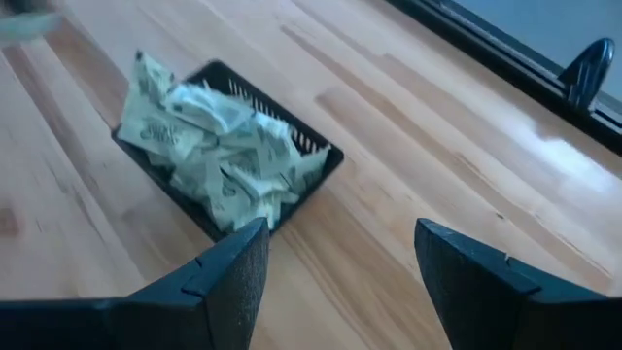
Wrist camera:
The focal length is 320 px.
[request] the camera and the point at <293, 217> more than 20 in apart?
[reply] no
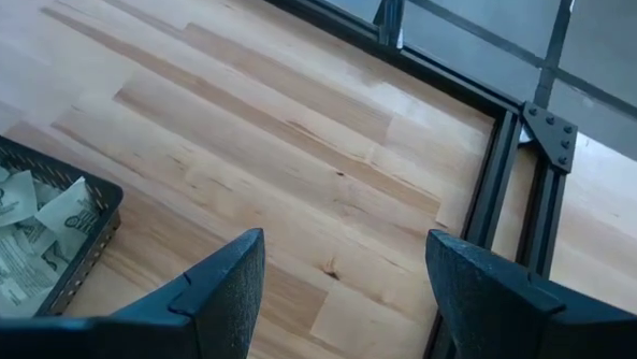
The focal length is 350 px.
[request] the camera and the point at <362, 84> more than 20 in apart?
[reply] no
